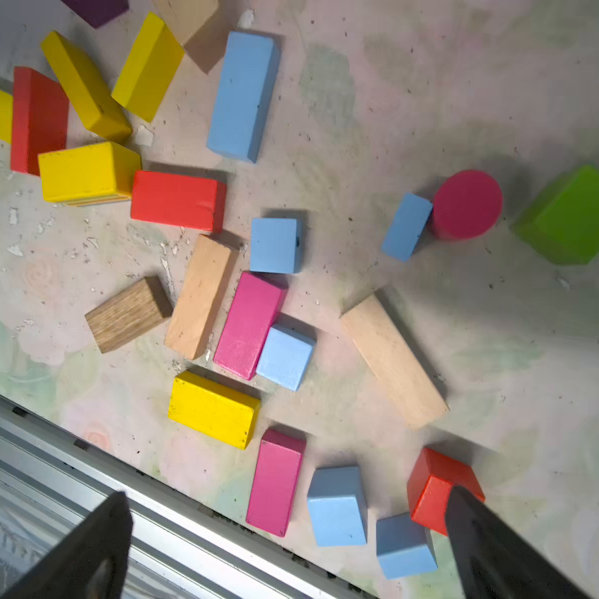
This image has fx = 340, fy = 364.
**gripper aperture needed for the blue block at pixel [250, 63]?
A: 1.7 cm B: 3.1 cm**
B

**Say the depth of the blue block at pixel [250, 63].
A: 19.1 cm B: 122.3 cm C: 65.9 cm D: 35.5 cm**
A

